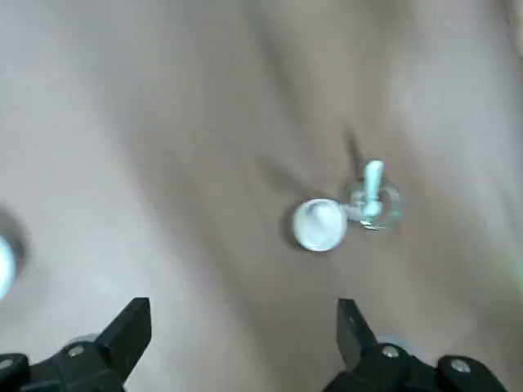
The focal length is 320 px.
From the hand's current position, the bottle at [375, 205] is to the right.
The fingertips would draw level with the spoon at [373, 175] after a forward move of 29 cm.
The arm's lateral step to align the jaws with the spoon at [373, 175] is 15 cm right.
The approach depth from the fingertips to the bottle at [375, 205] is about 36 cm.
